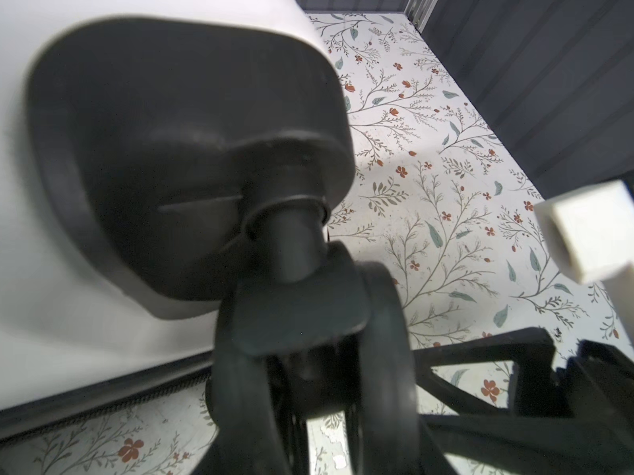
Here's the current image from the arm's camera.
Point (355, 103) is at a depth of 39.2 cm.
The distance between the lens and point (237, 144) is 6.2 cm.
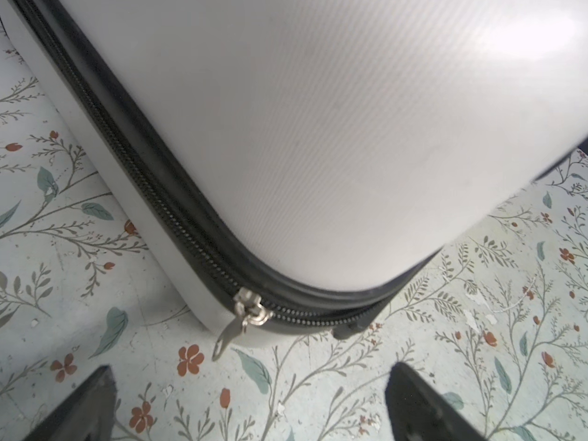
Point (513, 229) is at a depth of 38.4 cm.
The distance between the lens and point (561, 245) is 40.1 cm.
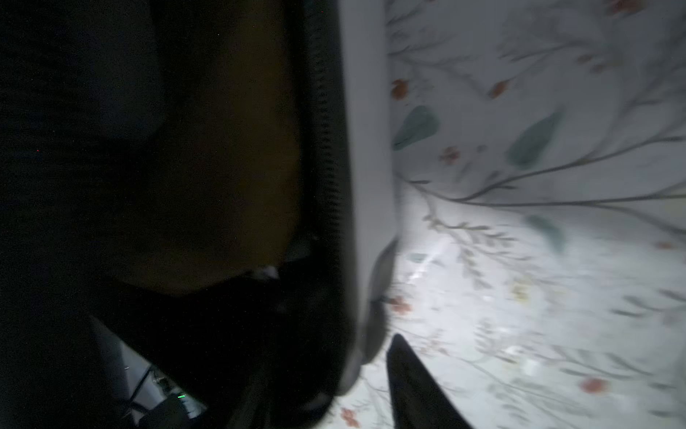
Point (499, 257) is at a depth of 14.3 cm.
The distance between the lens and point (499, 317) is 14.9 cm.
